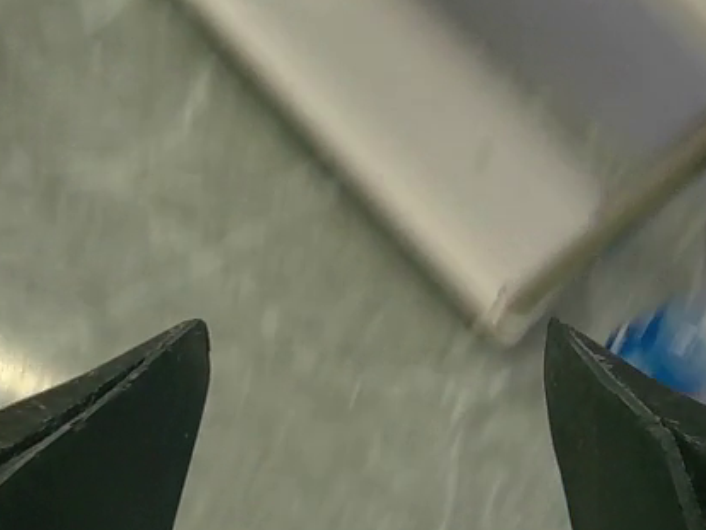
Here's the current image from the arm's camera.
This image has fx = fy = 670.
What distance is point (406,503) from the camera at?

Point (406,503) sits about 51.0 cm away.

Quick one: depth of point (488,346)?

It's about 59.0 cm away.

Find the depth of point (75,275).

The depth is 51.4 cm.

Tell me: point (174,408) or point (597,334), which is nearer the camera?

Point (174,408), it seems.

Can you estimate how far point (75,275) is from point (705,33)?

Roughly 44.4 cm.

Work out how far point (705,33) is from the camera's viewpoint.

29.3 cm.

